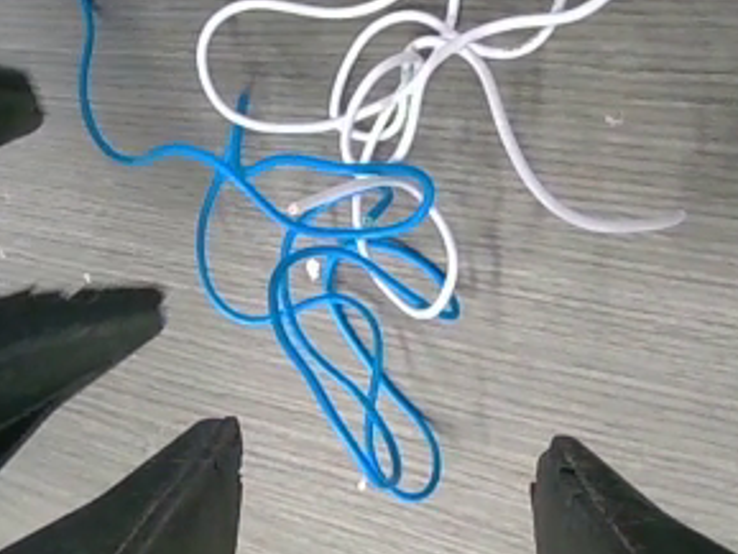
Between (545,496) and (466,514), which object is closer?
(545,496)

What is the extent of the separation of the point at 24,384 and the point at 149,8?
87 mm

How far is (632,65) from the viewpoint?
16.8 centimetres

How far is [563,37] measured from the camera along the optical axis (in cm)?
17.2

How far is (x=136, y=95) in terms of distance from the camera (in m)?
0.234

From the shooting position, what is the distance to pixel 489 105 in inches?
7.32

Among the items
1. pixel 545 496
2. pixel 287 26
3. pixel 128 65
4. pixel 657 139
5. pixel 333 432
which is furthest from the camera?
pixel 333 432

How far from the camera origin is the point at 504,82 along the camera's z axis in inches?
7.18

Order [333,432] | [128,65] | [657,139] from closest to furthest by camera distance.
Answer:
[657,139]
[128,65]
[333,432]

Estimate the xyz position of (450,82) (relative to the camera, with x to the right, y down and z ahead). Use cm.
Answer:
(1.5, -3.6, 18.8)

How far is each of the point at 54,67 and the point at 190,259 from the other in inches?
2.19

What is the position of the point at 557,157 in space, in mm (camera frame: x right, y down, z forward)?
(35, -22, 183)

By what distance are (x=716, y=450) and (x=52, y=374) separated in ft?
0.421

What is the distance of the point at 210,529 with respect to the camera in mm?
126

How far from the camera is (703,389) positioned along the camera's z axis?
18.8 centimetres

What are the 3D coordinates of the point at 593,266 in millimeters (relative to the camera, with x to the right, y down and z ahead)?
(43, -2, 189)

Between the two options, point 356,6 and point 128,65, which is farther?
point 128,65

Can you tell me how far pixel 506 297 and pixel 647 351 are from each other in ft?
0.099

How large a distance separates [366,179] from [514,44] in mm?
43

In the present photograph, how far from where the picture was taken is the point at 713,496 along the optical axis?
0.650ft

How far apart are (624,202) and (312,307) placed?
84mm

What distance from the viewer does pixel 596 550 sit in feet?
0.327

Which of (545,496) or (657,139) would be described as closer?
(545,496)
